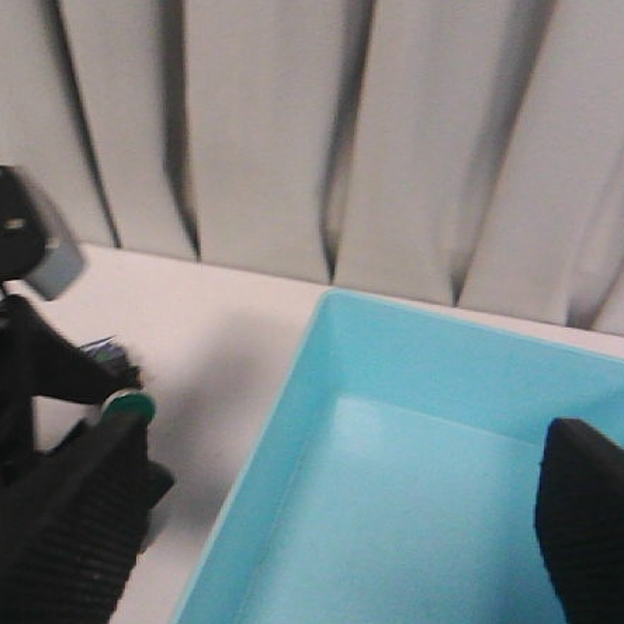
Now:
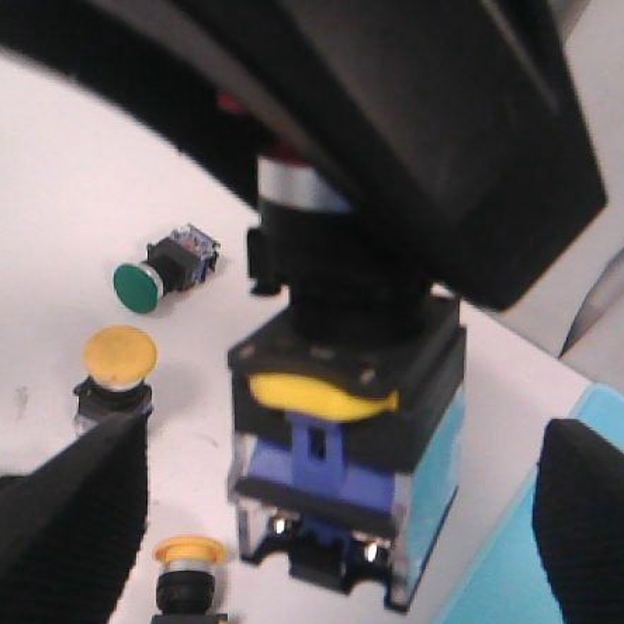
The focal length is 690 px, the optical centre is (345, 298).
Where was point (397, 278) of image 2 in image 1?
moved
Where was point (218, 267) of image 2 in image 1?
out of view
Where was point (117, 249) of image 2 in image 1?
out of view
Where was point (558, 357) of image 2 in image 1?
[330, 283]
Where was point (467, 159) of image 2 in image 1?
moved
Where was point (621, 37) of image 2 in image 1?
[220, 1]
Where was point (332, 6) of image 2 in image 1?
out of view
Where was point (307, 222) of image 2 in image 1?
moved
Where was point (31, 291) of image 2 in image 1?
out of view
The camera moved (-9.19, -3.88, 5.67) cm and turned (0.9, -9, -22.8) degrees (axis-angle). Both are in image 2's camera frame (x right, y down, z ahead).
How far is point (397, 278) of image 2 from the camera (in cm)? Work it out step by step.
Same point in image 1: it moved, so can't triangulate
Estimated depth ≈ 10.1 cm
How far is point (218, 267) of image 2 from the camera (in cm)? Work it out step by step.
Same point in image 1: out of view, so can't triangulate
Estimated depth ≈ 55.0 cm
